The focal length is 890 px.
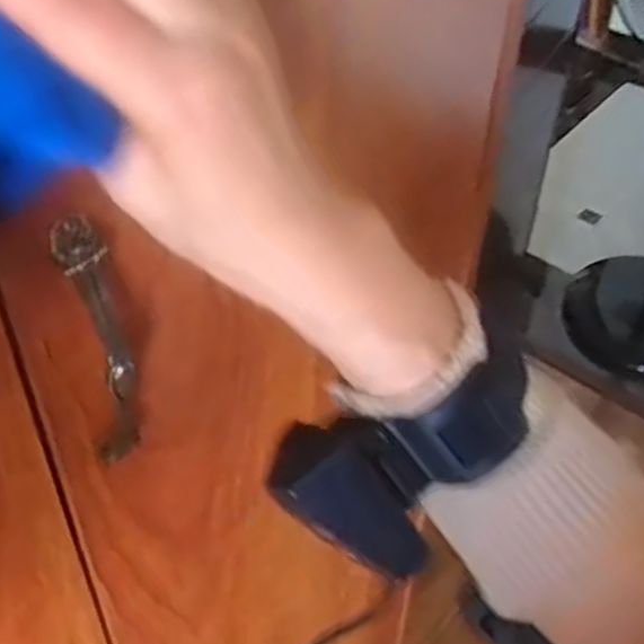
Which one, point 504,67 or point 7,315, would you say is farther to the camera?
point 504,67

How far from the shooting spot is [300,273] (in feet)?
0.937

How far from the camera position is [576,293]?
2.158 metres

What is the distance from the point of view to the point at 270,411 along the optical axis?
53.2cm

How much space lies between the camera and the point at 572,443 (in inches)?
13.52

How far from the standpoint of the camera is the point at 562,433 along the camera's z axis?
0.341m

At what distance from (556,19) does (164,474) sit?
5.194 feet

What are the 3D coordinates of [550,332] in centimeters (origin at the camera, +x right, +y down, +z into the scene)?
(53.6, 2.1, 212.5)

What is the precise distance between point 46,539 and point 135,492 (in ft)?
0.199

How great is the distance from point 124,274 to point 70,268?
1.84 inches

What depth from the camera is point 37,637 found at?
454mm

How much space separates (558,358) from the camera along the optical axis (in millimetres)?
2070

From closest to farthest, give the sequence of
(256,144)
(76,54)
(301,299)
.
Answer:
(76,54)
(256,144)
(301,299)

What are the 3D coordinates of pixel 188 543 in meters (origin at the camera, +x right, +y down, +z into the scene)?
(-0.083, 0.136, 0.549)

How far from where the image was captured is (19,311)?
32.8 centimetres

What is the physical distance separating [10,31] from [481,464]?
21.1cm

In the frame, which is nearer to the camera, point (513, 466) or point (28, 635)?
point (513, 466)

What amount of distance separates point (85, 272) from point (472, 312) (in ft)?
0.473

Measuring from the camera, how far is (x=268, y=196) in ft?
0.870

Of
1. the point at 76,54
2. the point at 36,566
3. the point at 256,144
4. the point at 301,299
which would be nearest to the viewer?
the point at 76,54

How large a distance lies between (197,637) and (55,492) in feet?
0.848

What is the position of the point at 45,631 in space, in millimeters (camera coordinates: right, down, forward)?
(-143, 159, 458)
